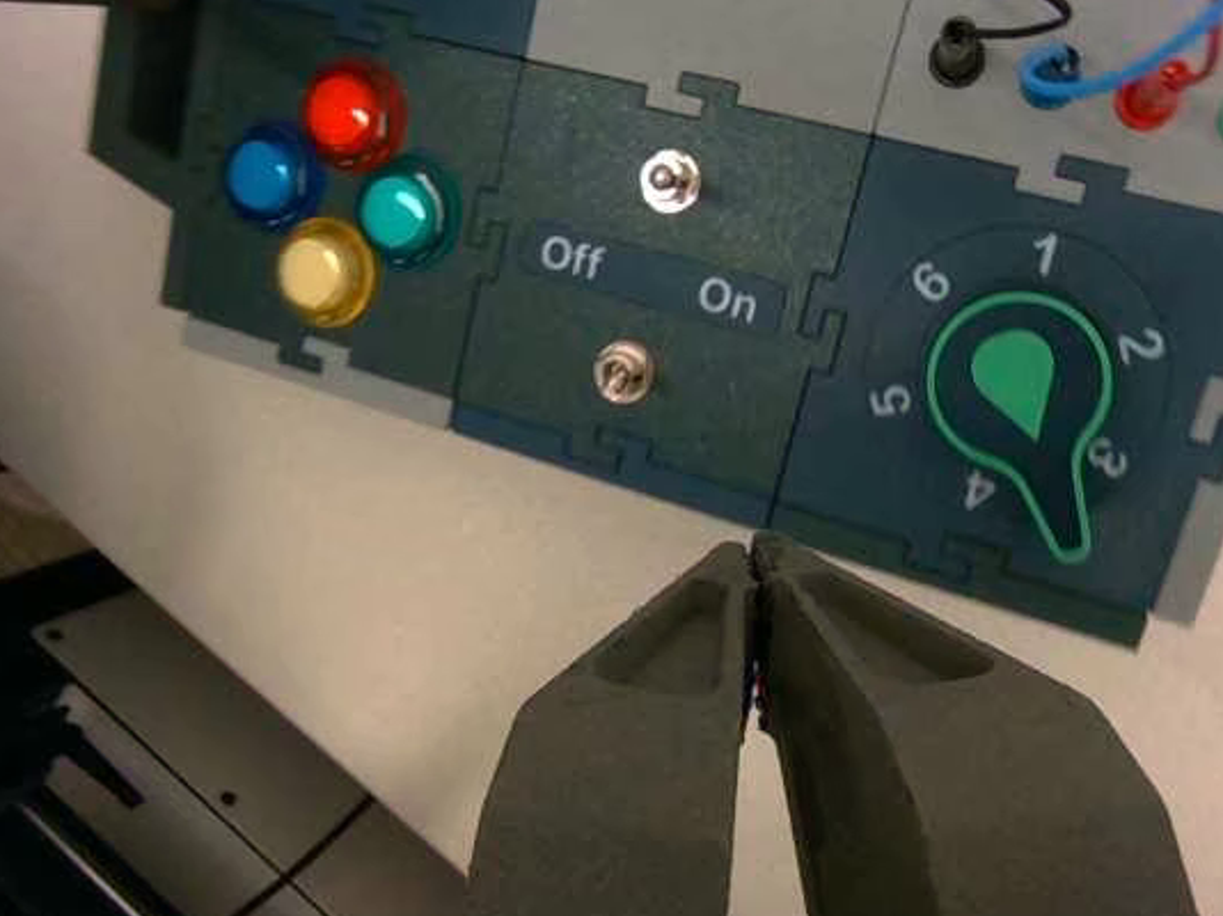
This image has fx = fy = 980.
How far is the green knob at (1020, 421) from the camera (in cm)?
21.9
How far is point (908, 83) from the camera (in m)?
0.24
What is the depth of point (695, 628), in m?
0.10
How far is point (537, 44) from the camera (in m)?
0.27
